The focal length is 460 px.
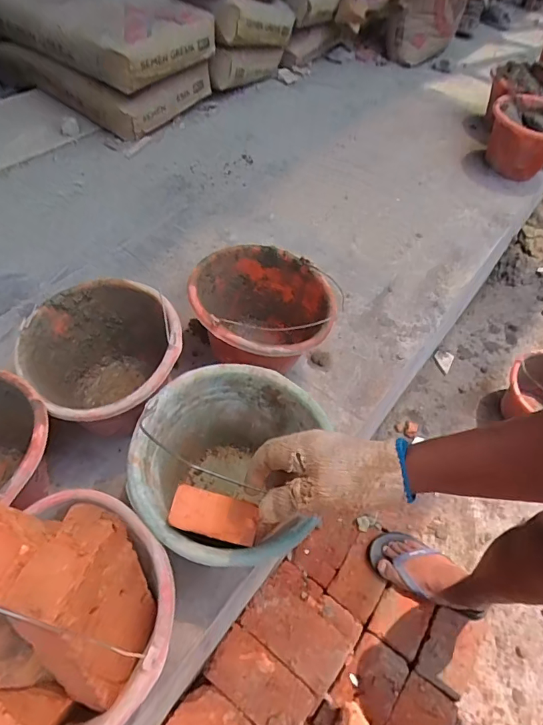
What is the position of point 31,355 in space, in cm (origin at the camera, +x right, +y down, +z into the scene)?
(-35.5, -1.0, 68.3)

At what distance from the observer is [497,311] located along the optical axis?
1.585 metres

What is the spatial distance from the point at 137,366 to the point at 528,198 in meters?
1.148

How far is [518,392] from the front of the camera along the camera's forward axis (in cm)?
126.2

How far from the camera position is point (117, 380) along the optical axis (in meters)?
0.807

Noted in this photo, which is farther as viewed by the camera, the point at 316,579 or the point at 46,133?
the point at 46,133

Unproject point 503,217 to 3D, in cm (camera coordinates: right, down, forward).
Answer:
(59.8, -37.3, 118.9)

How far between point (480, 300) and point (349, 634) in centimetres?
116.7

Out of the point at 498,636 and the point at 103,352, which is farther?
the point at 498,636

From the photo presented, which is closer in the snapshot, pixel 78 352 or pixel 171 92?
pixel 78 352

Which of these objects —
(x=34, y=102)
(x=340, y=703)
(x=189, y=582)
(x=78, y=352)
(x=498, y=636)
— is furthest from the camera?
(x=34, y=102)

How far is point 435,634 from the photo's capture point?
965mm

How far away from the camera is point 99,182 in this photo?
45.34 inches

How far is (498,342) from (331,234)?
738 mm

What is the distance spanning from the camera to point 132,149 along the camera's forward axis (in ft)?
4.142

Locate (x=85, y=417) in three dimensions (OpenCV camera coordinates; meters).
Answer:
(-0.246, 0.073, 0.611)

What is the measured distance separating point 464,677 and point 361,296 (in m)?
0.820

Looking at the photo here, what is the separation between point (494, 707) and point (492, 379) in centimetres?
84.3

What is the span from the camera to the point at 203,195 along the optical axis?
119.3 centimetres

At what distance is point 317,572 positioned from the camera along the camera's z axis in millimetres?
1033

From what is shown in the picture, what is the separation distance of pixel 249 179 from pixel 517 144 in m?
0.700

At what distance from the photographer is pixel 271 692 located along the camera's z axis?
33.19 inches

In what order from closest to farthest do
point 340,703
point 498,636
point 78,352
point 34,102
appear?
1. point 78,352
2. point 340,703
3. point 498,636
4. point 34,102
